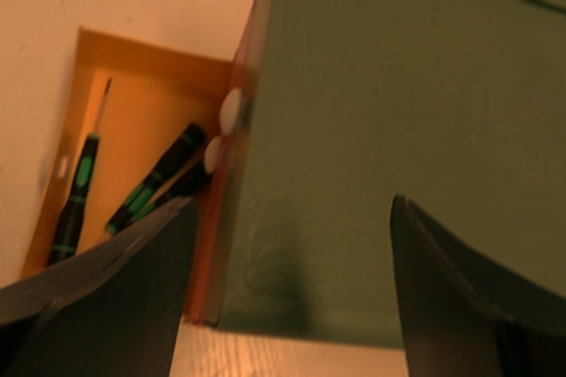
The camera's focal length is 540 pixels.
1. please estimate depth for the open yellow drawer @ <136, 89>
42.4 cm.
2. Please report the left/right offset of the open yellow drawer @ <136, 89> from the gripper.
13.6 cm to the left.
